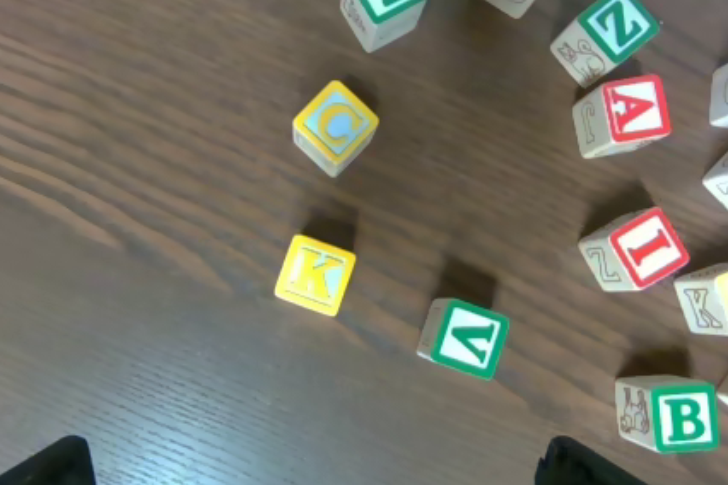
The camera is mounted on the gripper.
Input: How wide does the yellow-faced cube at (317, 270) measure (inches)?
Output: 1.2
